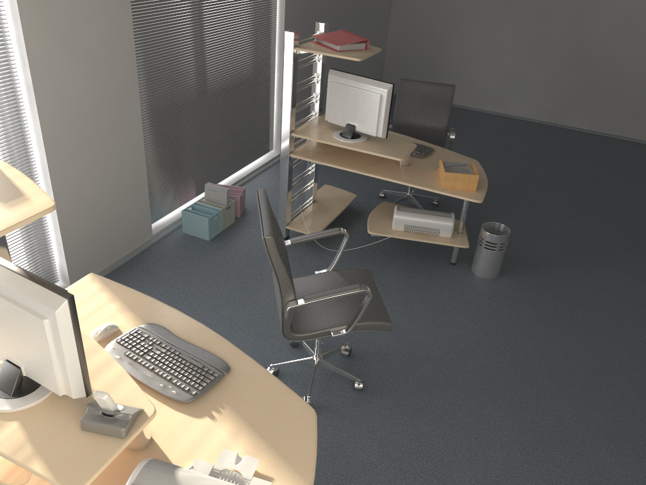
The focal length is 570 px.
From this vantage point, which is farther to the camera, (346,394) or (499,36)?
(499,36)

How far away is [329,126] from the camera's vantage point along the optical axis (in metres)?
4.19

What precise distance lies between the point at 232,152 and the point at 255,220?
2.67ft

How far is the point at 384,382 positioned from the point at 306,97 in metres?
3.76

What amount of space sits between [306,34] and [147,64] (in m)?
2.31

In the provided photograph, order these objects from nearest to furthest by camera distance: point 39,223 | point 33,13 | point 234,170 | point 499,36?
point 33,13, point 39,223, point 234,170, point 499,36

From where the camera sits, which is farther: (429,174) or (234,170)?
(234,170)

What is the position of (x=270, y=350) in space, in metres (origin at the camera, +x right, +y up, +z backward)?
(-0.31, -0.64, -3.36)

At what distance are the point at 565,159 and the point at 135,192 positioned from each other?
483cm

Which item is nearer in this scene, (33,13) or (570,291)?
(33,13)

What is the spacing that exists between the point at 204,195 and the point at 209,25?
1389mm

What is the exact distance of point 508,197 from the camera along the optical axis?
547 cm

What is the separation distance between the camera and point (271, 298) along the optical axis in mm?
3804

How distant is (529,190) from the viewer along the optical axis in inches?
222

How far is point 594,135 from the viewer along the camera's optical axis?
7.32 m

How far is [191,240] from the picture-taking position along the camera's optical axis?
14.4 feet

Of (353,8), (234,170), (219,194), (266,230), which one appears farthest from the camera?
(353,8)

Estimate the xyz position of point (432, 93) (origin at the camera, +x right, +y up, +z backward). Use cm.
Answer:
(94, 128, -490)

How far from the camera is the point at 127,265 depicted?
402 centimetres

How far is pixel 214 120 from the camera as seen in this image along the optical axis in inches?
187

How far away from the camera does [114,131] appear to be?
3.65 meters

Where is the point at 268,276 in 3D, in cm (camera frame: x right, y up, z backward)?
(-38, -24, -403)

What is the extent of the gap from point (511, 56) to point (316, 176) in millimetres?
4160
